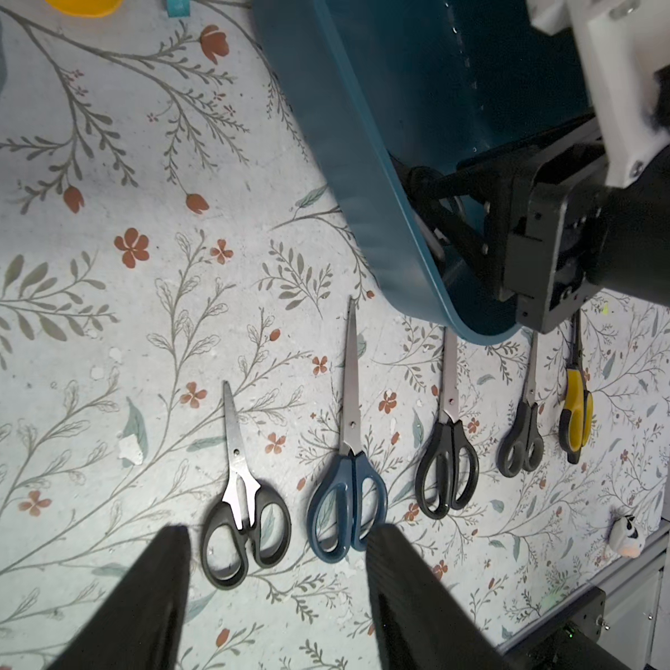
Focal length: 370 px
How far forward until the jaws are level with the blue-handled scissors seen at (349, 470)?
119 mm

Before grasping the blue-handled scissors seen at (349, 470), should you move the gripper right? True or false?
true

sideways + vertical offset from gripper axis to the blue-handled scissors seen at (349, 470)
40 mm right; 100 mm down

